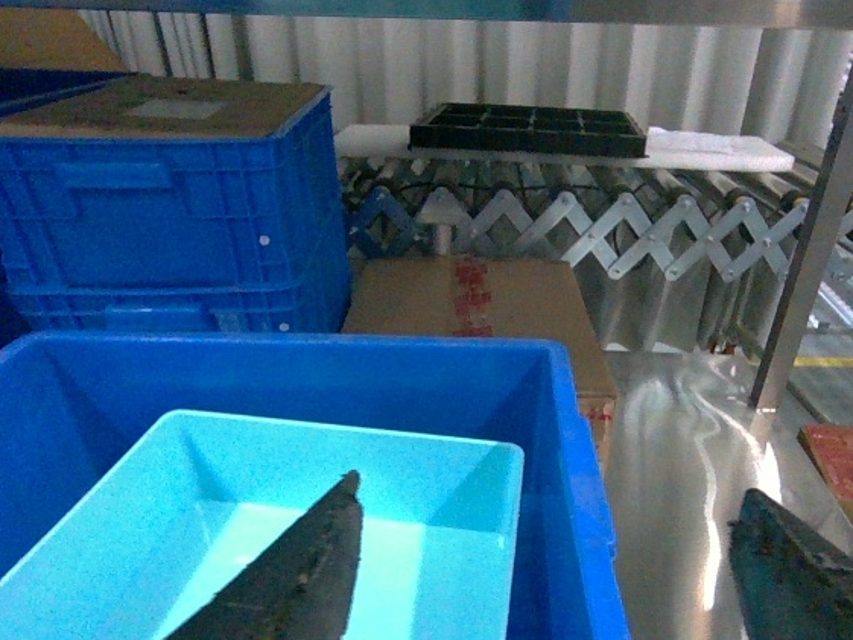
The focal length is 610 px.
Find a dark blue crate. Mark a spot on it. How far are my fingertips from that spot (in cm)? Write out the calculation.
Where the fingertips would meet: at (541, 502), depth ≈ 10.1 cm
Dark blue crate: at (91, 213), depth ≈ 63.7 cm
Forward = object depth - fingertip depth = 63.7 - 10.1 = 53.6 cm
Right of the fingertips ≈ -42.5 cm
Down from the fingertips ≈ -18.3 cm
Distance = sqrt(forward^2 + right^2 + down^2) = sqrt(53.6^2 + (-42.5)^2 + (-18.3)^2) = 70.8 cm
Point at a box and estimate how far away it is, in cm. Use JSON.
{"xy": [426, 297], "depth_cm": 99.6}
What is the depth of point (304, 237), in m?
0.74
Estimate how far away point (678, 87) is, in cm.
164.2
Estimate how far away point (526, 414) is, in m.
0.56
